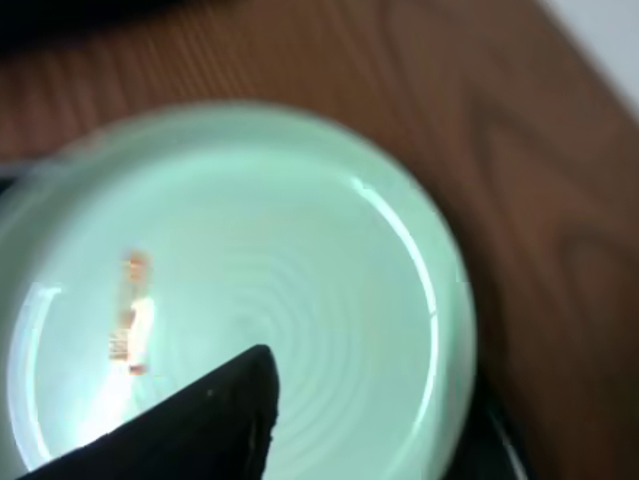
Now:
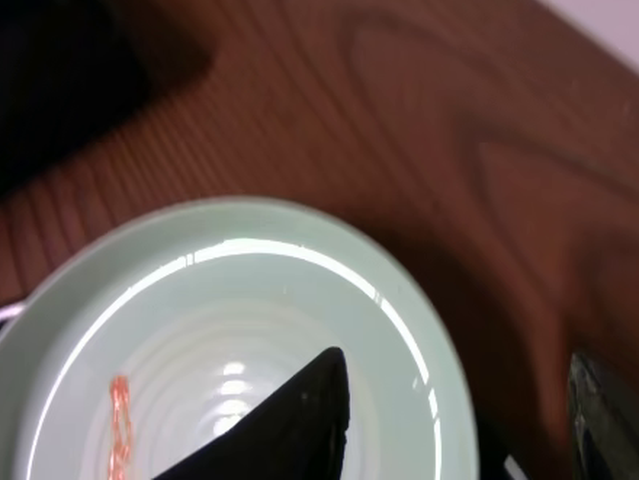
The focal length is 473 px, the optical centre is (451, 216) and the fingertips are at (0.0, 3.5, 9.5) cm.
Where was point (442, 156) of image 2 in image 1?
[455, 126]
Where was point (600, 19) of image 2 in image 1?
[609, 48]
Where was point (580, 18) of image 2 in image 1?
[591, 43]
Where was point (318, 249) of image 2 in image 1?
[353, 175]
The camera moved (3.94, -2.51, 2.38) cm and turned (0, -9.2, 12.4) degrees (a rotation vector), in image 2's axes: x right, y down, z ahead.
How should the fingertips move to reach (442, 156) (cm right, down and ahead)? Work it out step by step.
In image 1: (455, 126)
Lens distortion: small
Without the rotation = (455, 126) rotated by (0, 9.2, -12.4) degrees = (511, 118)
Shift in x = 511 - 442 = 69 px
Pixels from centre = 511 - 451 = 60 px
Depth = (focal length × move right - pixels from centre × move ahead) / shift = (473 × 3.94 - 60 × 2.38) / 69 = (1863.62 - 142.8) / 69 = 1720.82 / 69 = 24.9 cm
Right of the camera = (x - centre x) × depth / focal length = (442 - 451) × 24.9 / 473 = -0.5 cm
Down from the camera = (y - centre y) × depth / focal length = (156 - 216) × 24.9 / 473 = -3.2 cm
From the fingertips = (right, down, depth) - fingertips = (-0.5, -3.2, 24.9) - (0.0, 3.5, 9.5) = (-0.5, -6.7, 15.4) cm
Between the fingers? no
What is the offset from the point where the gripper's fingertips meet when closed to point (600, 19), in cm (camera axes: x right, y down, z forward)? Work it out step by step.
In image 1: (609, 48)
Lens distortion: small
Without the rotation = (609, 48) rotated by (0, 9.2, -12.4) degrees = (655, -3)
Shift in x = 655 - 600 = 55 px
Pixels from centre = 655 - 451 = 204 px
Depth = (focal length × move right - pixels from centre × move ahead) / shift = (473 × 3.94 - 204 × 2.38) / 55 = (1863.62 - 485.52) / 55 = 1378.1 / 55 = 25.1 cm
Right of the camera = (x - centre x) × depth / focal length = (600 - 451) × 25.1 / 473 = 7.9 cm
Down from the camera = (y - centre y) × depth / focal length = (19 - 216) × 25.1 / 473 = -10.5 cm
From the fingertips = (right, down, depth) - fingertips = (7.9, -10.5, 25.1) - (0.0, 3.5, 9.5) = (7.9, -14.0, 15.6) cm
Between the fingers? no
